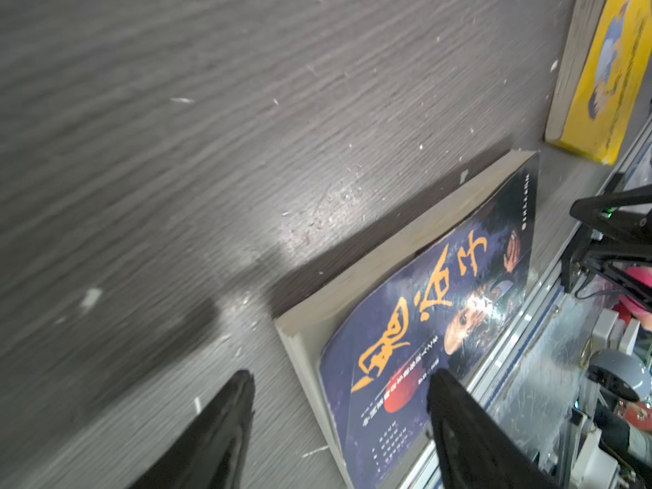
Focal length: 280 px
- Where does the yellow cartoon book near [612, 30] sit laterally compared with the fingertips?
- 238mm to the right
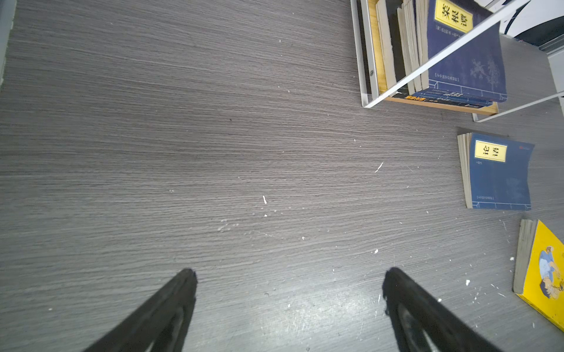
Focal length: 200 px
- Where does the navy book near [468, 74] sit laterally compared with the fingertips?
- 267mm to the right
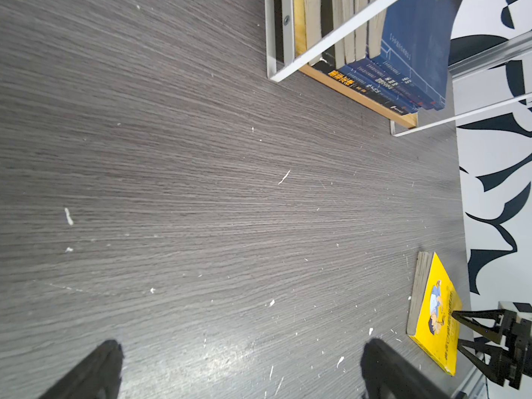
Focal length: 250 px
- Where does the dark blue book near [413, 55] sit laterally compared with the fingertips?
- 178mm to the right
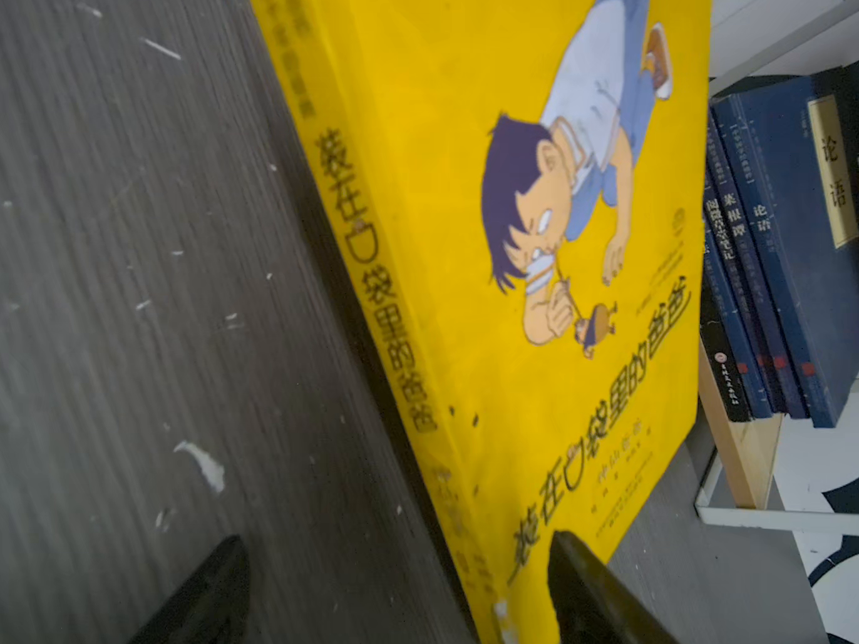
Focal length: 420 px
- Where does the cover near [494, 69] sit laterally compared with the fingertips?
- 20mm to the right
